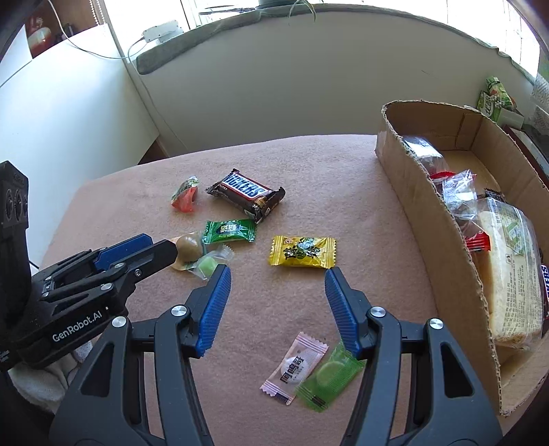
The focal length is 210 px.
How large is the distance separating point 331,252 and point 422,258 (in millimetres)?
75

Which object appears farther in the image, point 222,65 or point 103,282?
point 222,65

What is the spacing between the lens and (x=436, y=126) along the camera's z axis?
0.555 ft

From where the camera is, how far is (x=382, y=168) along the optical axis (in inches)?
7.56

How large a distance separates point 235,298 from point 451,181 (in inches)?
7.35

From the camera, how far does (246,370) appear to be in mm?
113

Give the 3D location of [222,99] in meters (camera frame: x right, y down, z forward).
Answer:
(-0.159, -0.351, 0.551)

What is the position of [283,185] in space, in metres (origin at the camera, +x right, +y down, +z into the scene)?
(0.007, -0.030, 0.203)

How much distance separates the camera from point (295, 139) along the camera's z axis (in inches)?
9.65

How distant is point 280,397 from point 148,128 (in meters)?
0.810

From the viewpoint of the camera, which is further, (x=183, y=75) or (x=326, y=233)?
(x=183, y=75)

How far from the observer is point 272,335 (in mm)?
126

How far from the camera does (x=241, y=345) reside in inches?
4.92

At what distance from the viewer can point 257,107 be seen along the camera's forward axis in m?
0.572

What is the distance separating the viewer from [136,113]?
0.537m

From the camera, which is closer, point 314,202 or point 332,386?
point 332,386
